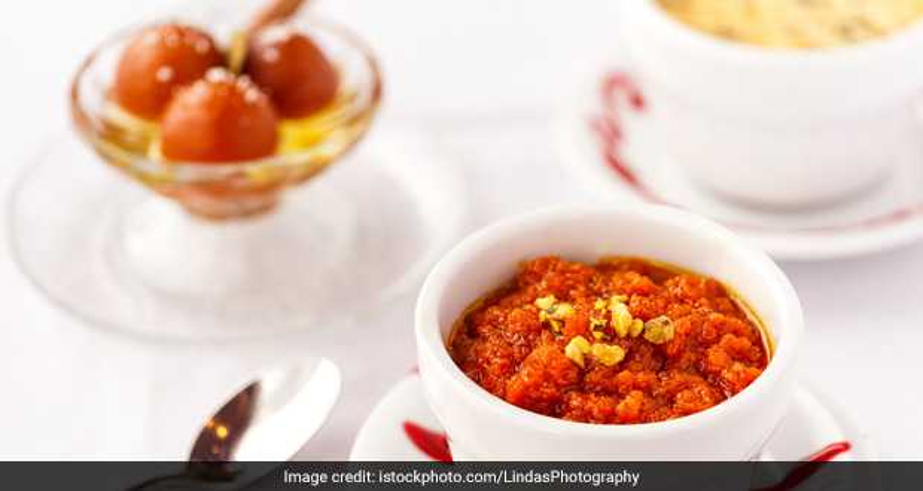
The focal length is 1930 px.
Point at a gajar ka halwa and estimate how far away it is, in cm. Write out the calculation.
Position in the image: (609, 341)
Edges: (451, 338), (767, 347)
Size in the image = sqrt((767 - 451)**2 + (347 - 338)**2) = 316 px
Physical size ~ 8.2 cm
Depth = focal length * physical size / size in the image = 1930 * 8.2 / 316 = 50.1 cm
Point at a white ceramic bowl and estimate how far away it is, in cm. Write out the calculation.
Position in the image: (588, 244)
Edges: (419, 339), (800, 337)
Size in the image = sqrt((800 - 419)**2 + (339 - 337)**2) = 381 px
Physical size ~ 9.9 cm
Depth = focal length * physical size / size in the image = 1930 * 9.9 / 381 = 50.1 cm
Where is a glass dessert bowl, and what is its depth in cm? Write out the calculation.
Position in the image: (246, 174)
Edges: (91, 145), (371, 118)
Size in the image = sqrt((371 - 91)**2 + (145 - 118)**2) = 281 px
Physical size ~ 9.6 cm
Depth = focal length * physical size / size in the image = 1930 * 9.6 / 281 = 65.9 cm
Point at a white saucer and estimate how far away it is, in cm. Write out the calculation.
Position in the image: (783, 445)
Edges: (363, 427), (868, 441)
Size in the image = sqrt((868 - 363)**2 + (441 - 427)**2) = 505 px
Physical size ~ 14.3 cm
Depth = focal length * physical size / size in the image = 1930 * 14.3 / 505 = 54.7 cm
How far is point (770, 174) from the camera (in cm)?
66.8
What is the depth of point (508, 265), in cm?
53.2
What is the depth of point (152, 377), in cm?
61.1
